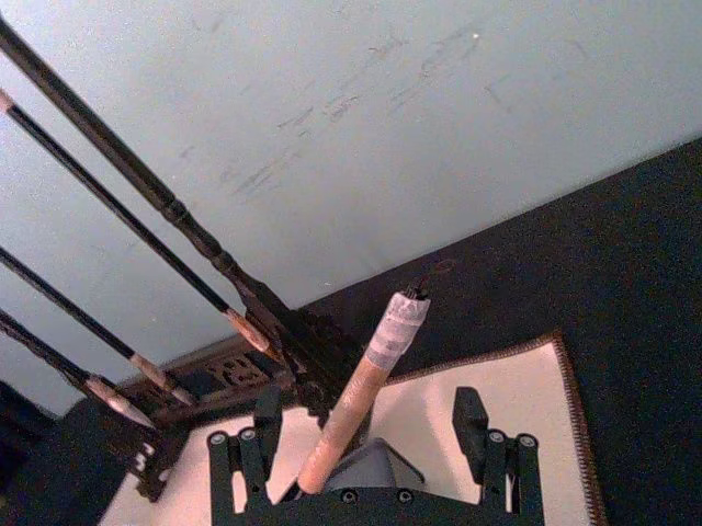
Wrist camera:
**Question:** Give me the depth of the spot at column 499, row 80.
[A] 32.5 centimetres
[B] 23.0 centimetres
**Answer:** A

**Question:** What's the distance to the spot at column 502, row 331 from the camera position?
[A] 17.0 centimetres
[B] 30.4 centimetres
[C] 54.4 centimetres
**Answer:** B

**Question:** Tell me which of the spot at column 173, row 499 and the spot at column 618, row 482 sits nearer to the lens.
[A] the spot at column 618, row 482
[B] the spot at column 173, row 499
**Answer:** A

